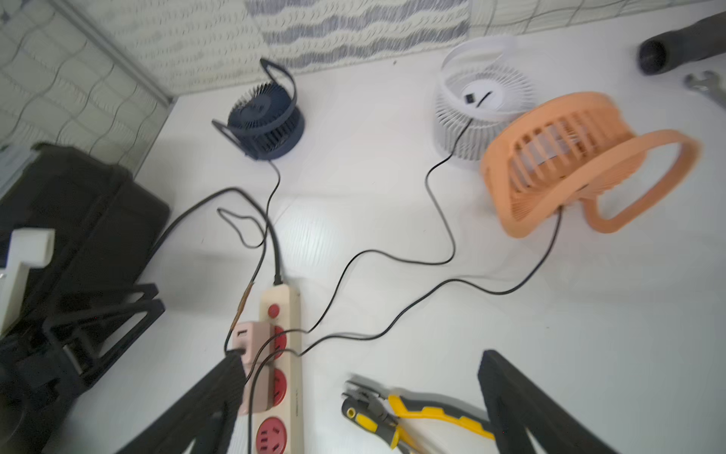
Operator question: how far should I jog the arm left/right and up/down to center on the power strip? [centimeters]
Answer: left: 9.2 cm / down: 22.4 cm
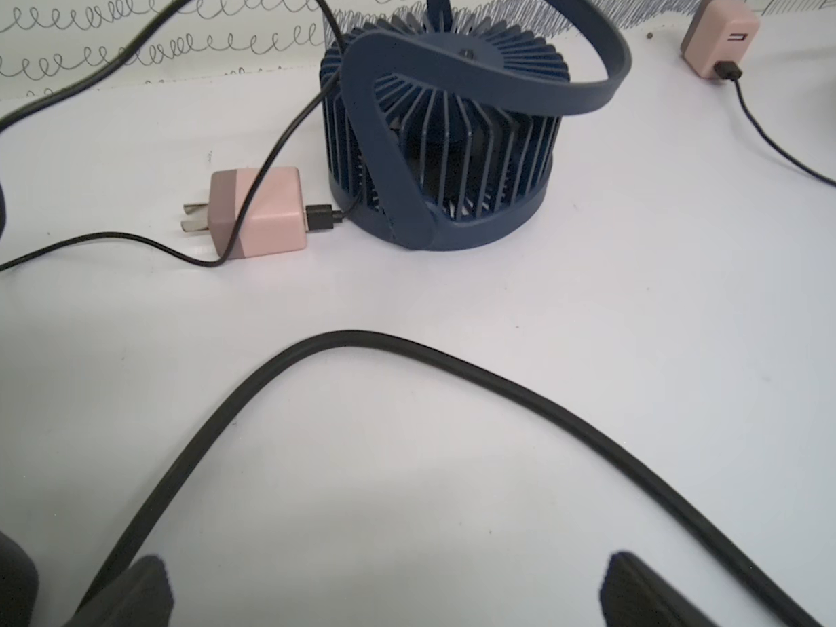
Operator question: how far should I jog the arm left/right and up/down to center on the pink plug adapter at (x=723, y=27)? [centimeters]
Answer: right: 24.4 cm / up: 11.6 cm
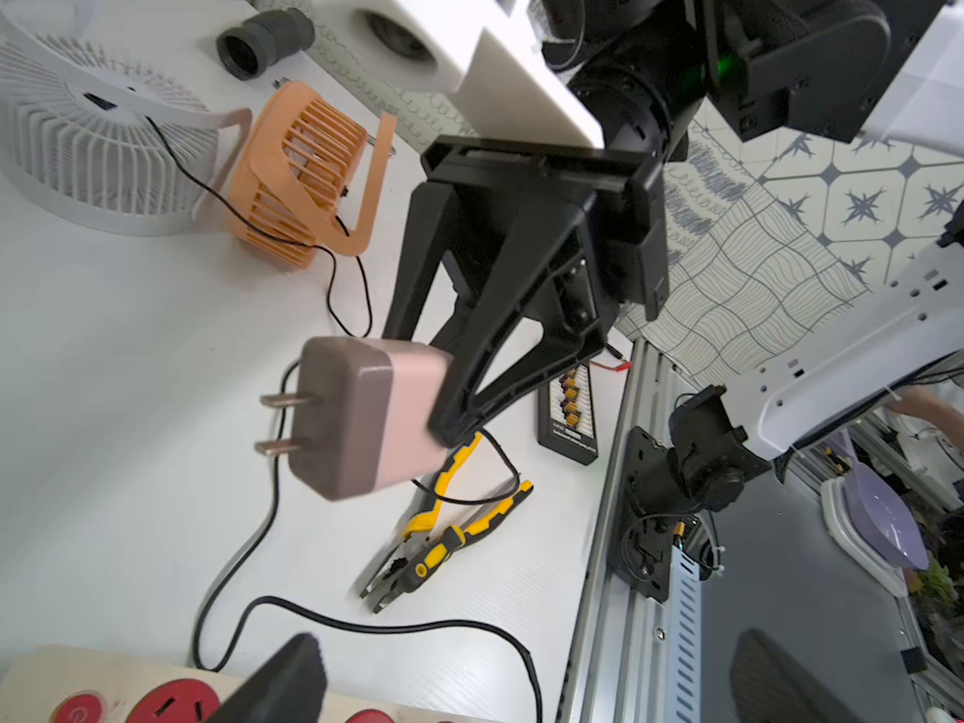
Operator question: how far should I jog the arm left/right and up/down to center on the orange desk fan at (x=306, y=144)? [centimeters]
Answer: left: 16.8 cm / up: 7.6 cm
